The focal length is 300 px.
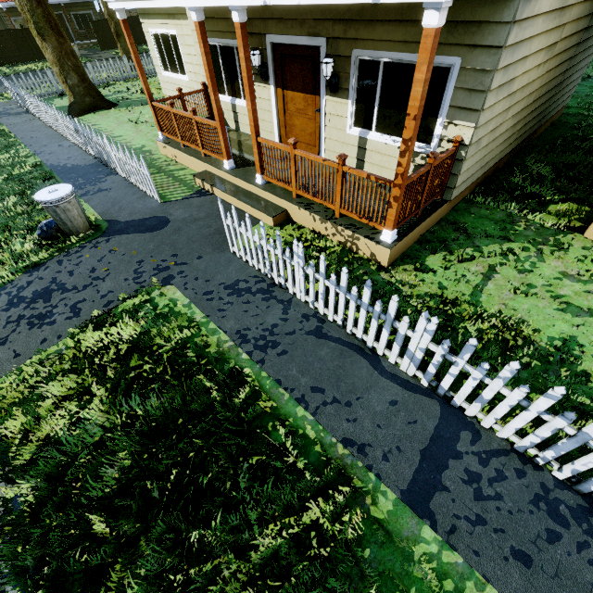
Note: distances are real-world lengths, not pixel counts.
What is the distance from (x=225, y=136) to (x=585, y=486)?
7.83 meters

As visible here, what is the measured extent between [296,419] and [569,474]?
104 inches

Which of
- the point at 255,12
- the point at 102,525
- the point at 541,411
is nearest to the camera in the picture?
the point at 541,411

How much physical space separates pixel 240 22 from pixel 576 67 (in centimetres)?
892

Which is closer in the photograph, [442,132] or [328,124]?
[442,132]

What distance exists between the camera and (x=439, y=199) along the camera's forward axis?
223 inches

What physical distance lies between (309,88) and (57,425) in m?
7.48

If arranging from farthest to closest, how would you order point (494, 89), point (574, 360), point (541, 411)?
point (494, 89)
point (574, 360)
point (541, 411)

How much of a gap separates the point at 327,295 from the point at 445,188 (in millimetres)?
3223

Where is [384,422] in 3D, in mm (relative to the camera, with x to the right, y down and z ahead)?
(999, 1418, 3348)

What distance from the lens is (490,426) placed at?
129 inches

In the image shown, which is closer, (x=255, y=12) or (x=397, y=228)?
(x=397, y=228)

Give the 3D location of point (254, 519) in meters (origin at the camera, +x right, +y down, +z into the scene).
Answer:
(-0.40, 2.12, 2.83)

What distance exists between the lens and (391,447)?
3160 mm

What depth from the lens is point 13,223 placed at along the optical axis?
671 cm

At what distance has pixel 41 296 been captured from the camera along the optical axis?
516 cm

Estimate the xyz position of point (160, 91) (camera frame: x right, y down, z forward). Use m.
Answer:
(-6.57, -9.93, 14.34)

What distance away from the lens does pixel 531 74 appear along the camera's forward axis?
538cm

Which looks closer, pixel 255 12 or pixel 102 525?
pixel 102 525

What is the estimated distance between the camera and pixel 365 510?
2.81 metres

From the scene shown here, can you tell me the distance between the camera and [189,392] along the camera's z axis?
3.52 metres

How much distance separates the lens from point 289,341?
417cm

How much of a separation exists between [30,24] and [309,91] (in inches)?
479
